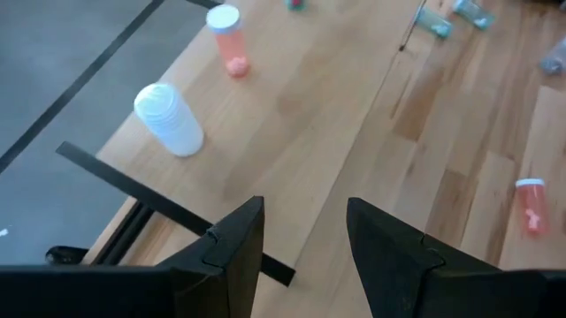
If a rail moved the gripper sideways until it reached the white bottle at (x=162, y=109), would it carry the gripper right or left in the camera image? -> left
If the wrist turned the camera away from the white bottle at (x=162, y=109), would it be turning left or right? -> right
